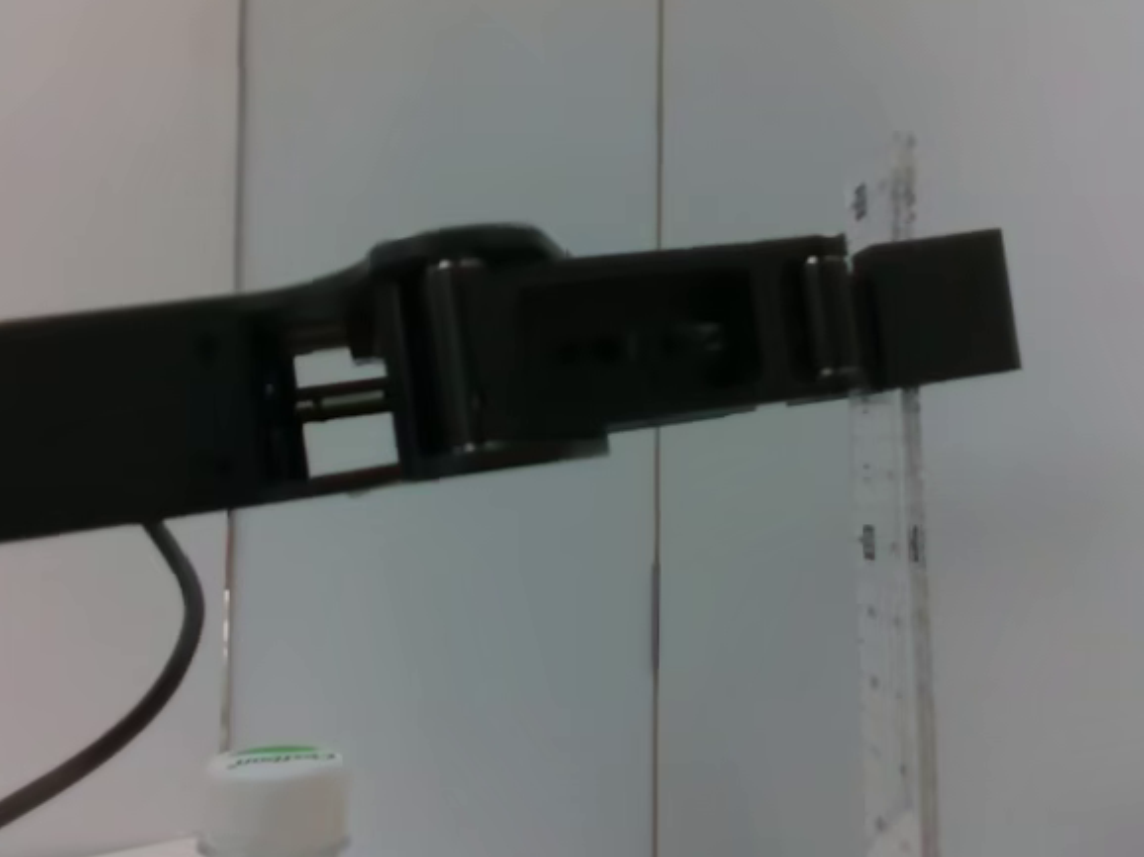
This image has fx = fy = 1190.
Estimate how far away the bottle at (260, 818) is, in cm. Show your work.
Physical size ≈ 3.1 cm
Edge pixels: (202, 818), (347, 818)
Apparent size = 347 − 202 = 145 px
Depth = focal length × physical size ÷ apparent size = 1190 × 3.1 ÷ 145 = 25.4 cm
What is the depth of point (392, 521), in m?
0.695
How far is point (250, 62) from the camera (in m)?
0.826
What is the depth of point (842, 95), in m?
0.469
